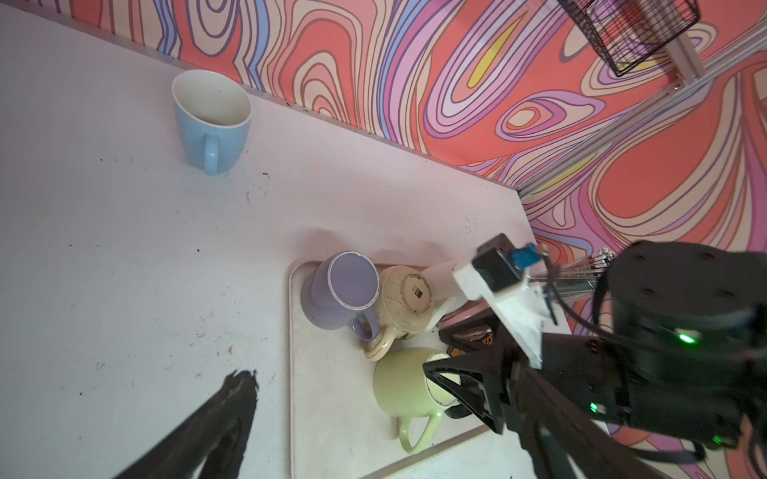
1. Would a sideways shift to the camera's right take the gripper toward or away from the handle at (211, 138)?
Away from
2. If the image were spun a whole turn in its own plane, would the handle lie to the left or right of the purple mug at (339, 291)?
Left
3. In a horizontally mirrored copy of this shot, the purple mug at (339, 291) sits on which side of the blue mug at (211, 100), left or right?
Left
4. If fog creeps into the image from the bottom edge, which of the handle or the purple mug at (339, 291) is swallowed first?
The purple mug
